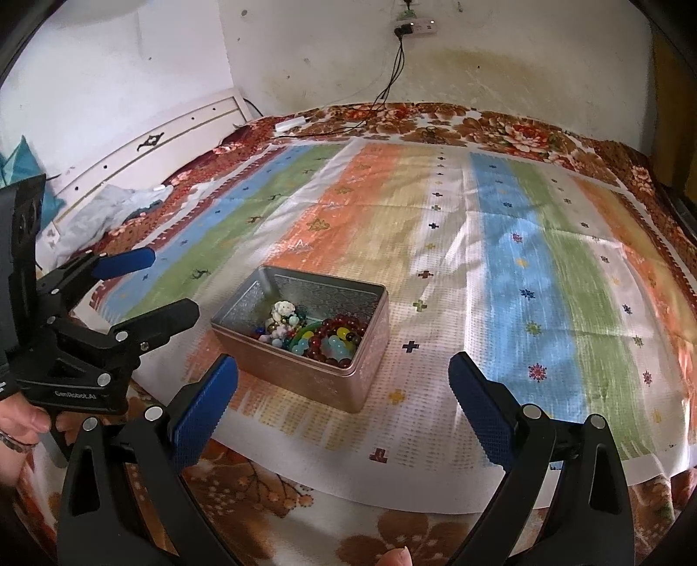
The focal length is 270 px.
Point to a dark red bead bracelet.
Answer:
(343, 325)

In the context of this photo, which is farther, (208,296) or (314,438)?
(208,296)

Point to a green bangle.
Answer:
(304, 329)

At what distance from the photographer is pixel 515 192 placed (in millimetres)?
470

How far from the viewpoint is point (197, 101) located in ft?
2.996

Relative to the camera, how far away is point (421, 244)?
0.375 metres

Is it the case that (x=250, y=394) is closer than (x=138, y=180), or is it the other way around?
(x=250, y=394)

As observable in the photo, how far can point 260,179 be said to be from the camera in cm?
65.1

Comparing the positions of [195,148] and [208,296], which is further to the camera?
[195,148]

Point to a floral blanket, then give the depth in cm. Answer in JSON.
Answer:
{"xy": [261, 500], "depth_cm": 16.0}

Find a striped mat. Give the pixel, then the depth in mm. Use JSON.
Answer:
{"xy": [522, 270], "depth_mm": 313}

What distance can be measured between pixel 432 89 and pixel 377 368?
44.03 inches

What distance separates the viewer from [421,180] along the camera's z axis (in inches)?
20.92

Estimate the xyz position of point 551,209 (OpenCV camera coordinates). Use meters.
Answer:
(0.420, -0.158, 0.418)

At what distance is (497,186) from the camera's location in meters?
0.494

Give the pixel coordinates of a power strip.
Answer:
(415, 27)

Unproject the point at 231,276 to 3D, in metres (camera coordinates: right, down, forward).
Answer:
(-0.169, -0.014, 0.367)

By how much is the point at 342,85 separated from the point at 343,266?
3.494ft

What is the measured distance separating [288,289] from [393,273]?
0.136 m

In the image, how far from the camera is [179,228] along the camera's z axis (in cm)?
52.4

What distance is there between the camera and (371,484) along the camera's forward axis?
160mm

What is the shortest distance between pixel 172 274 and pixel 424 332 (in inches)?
16.17
